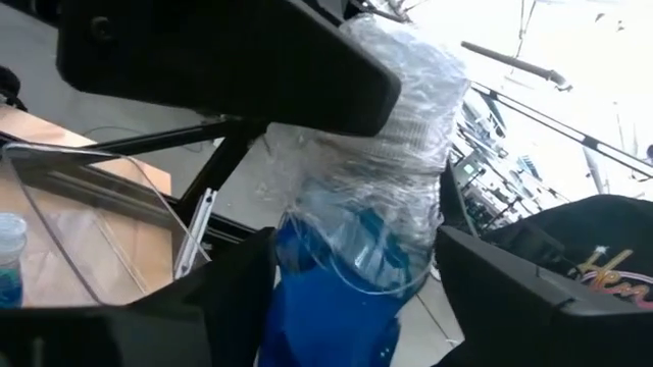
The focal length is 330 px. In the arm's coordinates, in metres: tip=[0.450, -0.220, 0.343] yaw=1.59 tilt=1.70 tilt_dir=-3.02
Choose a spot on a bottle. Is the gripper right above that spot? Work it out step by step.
Bottle: pixel (12, 222)
Where the gripper would land: below the picture
Gap right in the picture: about -0.154 m
Gap up in the picture: about 0.109 m
Picture right, in the arm's axes = (cos(yaw), sin(yaw)) = (cos(1.59), sin(1.59)) = (-0.019, 1.000)
Picture up, in the arm's axes = (-sin(yaw), cos(yaw)) = (-1.000, -0.019)
Move = gap right * picture right + gap up * picture up = -0.154 * (-0.019, 1.000) + 0.109 * (-1.000, -0.019) = (-0.106, -0.156) m
Goal = tip + move = (0.450, -0.220) + (-0.106, -0.156) = (0.344, -0.376) m
Distance to move = sqrt((-0.106)^2 + (-0.156)^2) = 0.189 m
Lined up (within 0.02 m)? 0.189 >= 0.02, so no
